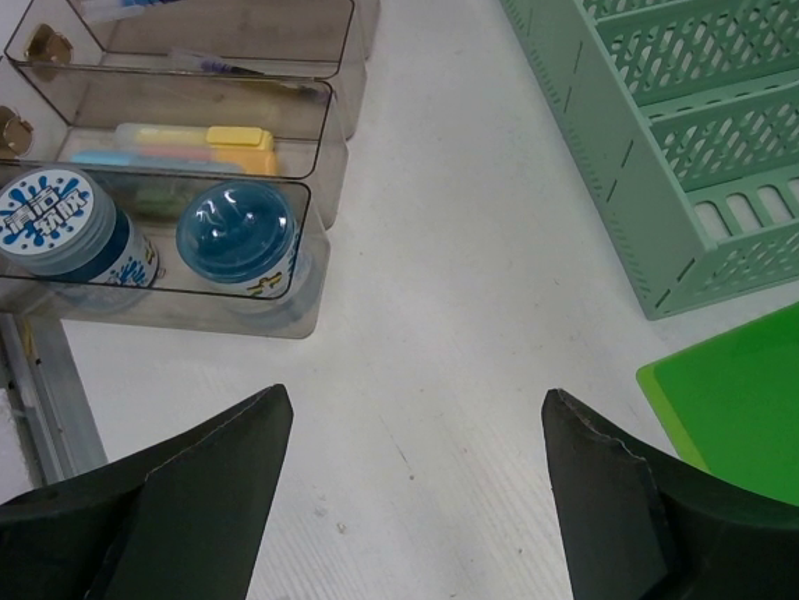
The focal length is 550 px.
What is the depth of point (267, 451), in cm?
13.1
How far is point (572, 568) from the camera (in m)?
0.122
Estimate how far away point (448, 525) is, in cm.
30.7
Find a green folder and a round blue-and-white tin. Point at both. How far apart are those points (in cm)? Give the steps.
Green folder: at (770, 406), depth ≈ 32.5 cm
Round blue-and-white tin: at (57, 225), depth ≈ 30.2 cm
Difference in the image plane ≈ 42.6 cm
Depth difference = 32.5 - 30.2 = 2.3 cm
Straight-line distance = √(difference in the image plane² + depth difference²) = √(42.6² + 2.3²) = 42.7 cm
